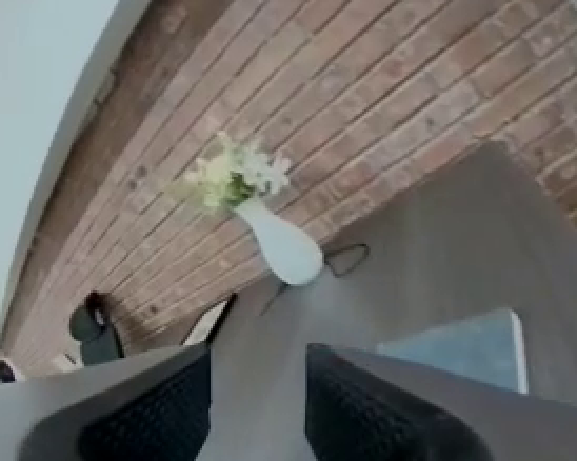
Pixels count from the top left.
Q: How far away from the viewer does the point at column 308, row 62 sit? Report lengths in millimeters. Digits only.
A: 574
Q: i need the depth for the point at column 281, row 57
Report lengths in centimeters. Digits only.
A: 58.4
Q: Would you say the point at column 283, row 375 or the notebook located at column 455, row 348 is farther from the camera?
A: point at column 283, row 375
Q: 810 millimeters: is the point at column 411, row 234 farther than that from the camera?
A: No.
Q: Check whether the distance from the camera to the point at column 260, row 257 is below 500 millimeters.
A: No.
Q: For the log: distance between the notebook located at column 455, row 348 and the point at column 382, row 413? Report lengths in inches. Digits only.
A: 9.0
